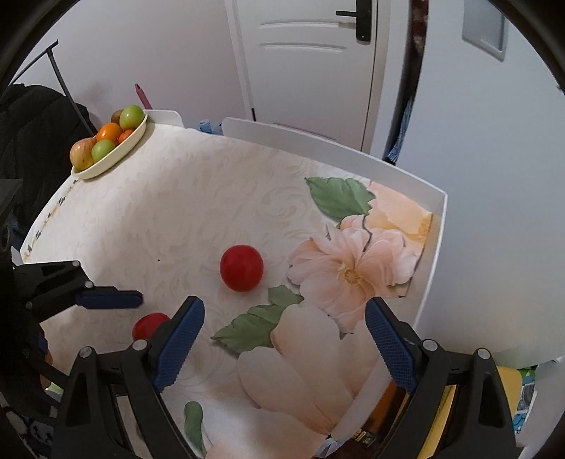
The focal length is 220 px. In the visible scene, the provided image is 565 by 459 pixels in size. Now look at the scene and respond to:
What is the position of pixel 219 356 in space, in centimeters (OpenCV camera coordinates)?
(-4.4, 8.0, 13.0)

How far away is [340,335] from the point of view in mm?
130

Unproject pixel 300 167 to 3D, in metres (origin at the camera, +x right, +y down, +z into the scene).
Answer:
(0.018, -0.075, 0.215)

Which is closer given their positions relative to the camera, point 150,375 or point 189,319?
point 150,375

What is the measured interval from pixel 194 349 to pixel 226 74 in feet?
4.50

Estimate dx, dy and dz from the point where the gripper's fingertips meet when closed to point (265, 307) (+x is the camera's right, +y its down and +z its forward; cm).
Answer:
(-1.4, 1.0, 1.9)

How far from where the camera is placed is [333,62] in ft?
2.40

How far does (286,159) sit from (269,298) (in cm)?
14.8

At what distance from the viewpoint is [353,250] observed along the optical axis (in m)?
0.17

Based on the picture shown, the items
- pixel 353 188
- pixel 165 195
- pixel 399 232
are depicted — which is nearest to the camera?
pixel 399 232

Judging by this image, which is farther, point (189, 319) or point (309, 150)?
point (309, 150)

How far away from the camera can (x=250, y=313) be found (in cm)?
14.6

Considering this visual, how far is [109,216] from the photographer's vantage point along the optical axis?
0.21m

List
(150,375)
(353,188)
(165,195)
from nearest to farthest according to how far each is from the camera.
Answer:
(150,375)
(353,188)
(165,195)

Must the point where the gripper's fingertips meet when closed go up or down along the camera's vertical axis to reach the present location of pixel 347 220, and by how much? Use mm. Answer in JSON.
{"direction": "up", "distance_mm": 54}

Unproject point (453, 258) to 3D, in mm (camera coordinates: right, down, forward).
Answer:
(280, 29, 275)

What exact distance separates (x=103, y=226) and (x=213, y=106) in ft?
3.78

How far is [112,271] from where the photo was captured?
17.0 cm

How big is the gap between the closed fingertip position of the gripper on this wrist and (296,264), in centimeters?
4.0

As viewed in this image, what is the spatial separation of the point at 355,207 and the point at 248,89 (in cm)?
134.4

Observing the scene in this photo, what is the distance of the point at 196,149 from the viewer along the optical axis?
0.854ft

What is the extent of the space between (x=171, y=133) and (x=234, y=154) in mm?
162

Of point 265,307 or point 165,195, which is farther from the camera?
point 165,195

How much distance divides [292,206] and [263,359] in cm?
13.0

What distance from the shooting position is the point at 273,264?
0.542ft

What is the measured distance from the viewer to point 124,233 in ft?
0.64

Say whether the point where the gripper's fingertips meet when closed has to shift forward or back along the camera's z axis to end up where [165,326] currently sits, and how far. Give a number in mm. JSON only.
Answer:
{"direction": "back", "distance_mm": 49}
